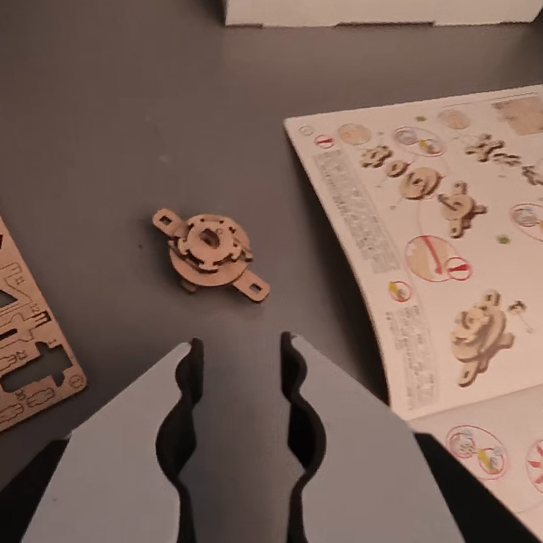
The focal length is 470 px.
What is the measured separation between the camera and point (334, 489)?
0.076 m

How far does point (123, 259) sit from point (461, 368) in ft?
0.460

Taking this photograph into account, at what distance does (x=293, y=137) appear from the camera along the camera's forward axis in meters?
0.237

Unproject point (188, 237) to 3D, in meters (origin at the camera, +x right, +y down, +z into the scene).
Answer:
(-0.032, -0.011, 0.189)

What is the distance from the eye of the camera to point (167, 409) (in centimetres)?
9.7

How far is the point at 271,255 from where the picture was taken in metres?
0.207

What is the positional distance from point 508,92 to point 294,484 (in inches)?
8.92

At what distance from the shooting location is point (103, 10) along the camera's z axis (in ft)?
0.862

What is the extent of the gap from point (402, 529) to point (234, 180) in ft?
0.583

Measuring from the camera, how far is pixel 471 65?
0.921 ft

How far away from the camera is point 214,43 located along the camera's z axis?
26.3 centimetres

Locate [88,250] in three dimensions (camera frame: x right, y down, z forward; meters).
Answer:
(-0.075, -0.007, 0.196)

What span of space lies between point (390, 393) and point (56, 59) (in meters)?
0.213

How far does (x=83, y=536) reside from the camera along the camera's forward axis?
0.214 feet

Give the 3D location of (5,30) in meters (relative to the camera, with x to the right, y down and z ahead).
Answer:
(-0.124, -0.107, 0.247)

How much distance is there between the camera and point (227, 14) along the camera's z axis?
0.861 ft
